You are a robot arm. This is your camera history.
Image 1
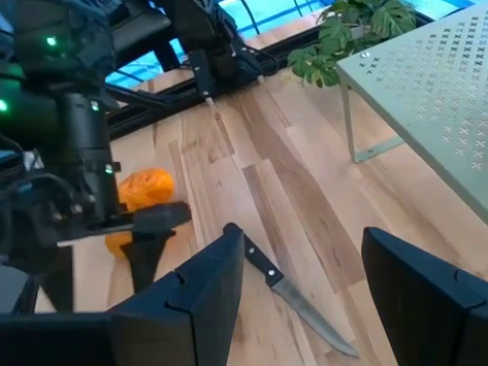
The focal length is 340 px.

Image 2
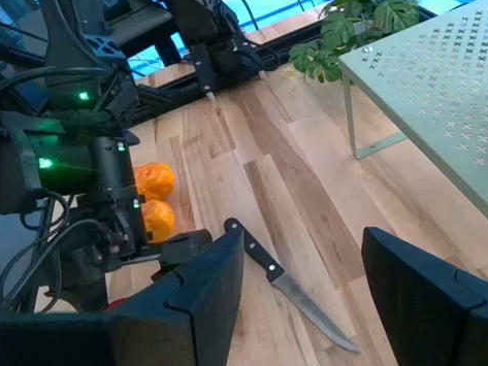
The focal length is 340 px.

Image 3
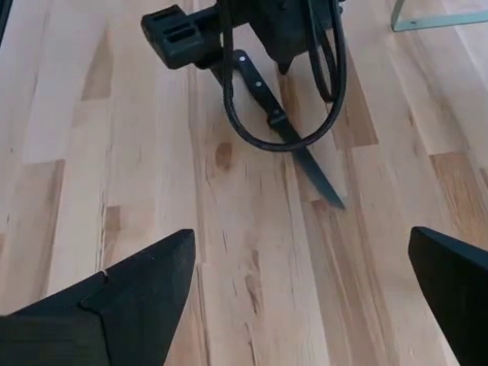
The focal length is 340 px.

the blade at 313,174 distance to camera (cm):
31.0
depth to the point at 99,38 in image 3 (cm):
41.3
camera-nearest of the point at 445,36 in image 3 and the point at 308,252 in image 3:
point at 308,252 in image 3
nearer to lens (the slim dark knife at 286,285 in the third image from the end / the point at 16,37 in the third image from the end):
point at 16,37 in the third image from the end
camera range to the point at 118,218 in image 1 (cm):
31.7
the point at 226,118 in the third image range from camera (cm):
34.7
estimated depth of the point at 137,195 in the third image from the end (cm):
47.0
